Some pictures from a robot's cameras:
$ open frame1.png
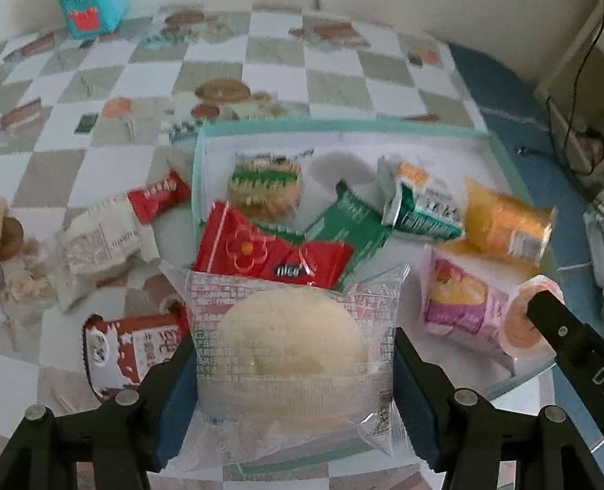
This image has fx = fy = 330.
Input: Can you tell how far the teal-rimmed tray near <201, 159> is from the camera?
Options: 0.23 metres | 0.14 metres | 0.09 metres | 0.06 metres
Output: 0.23 metres
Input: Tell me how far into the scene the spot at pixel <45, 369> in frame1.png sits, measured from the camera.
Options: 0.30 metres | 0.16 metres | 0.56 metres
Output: 0.16 metres
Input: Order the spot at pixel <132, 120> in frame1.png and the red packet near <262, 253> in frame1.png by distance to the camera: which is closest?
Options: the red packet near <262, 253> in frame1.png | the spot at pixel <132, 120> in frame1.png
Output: the red packet near <262, 253> in frame1.png
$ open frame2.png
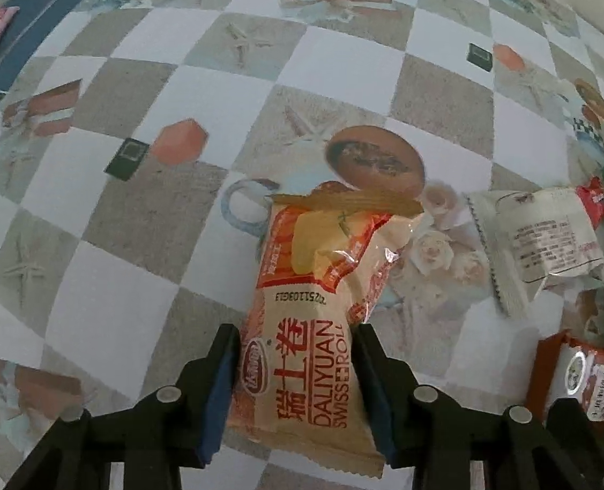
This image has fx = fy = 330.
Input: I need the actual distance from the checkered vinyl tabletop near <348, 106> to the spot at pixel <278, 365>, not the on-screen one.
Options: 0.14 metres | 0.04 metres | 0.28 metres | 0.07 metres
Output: 0.14 metres
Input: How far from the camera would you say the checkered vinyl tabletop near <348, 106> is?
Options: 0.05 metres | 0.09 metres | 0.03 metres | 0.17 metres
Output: 0.17 metres
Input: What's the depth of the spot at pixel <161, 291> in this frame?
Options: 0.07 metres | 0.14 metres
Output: 0.14 metres
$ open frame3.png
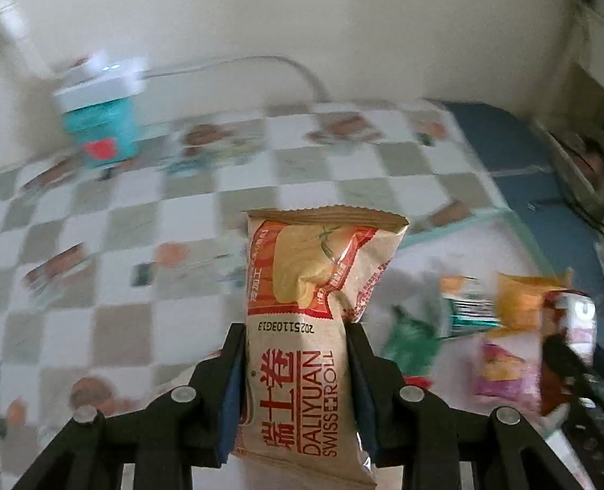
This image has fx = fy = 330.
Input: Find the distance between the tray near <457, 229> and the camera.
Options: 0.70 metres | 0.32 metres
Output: 0.32 metres
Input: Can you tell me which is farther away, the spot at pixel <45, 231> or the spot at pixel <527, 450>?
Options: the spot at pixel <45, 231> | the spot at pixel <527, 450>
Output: the spot at pixel <45, 231>
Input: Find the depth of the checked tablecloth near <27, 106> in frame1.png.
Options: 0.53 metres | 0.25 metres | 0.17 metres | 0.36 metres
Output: 0.25 metres
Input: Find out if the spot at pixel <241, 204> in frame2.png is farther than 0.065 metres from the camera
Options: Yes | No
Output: Yes
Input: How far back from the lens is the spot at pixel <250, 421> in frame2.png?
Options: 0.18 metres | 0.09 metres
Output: 0.09 metres
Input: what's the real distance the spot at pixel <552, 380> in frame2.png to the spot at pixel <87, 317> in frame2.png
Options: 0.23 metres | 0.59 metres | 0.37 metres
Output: 0.23 metres
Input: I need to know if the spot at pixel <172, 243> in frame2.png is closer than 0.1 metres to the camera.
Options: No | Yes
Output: No
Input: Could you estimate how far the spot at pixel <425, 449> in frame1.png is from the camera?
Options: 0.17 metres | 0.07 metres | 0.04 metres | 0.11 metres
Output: 0.07 metres
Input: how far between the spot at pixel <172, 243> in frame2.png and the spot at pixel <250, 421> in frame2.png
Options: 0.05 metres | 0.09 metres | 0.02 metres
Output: 0.09 metres
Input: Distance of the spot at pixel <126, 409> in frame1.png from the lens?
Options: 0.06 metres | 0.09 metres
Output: 0.06 metres
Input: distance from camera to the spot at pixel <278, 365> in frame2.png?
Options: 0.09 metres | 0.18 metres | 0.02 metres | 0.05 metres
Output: 0.09 metres
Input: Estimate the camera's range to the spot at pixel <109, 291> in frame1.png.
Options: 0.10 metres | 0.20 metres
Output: 0.20 metres
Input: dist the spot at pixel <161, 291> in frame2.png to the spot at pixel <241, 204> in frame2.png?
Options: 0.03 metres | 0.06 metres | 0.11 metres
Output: 0.06 metres
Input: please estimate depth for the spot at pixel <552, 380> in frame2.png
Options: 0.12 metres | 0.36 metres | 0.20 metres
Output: 0.12 metres
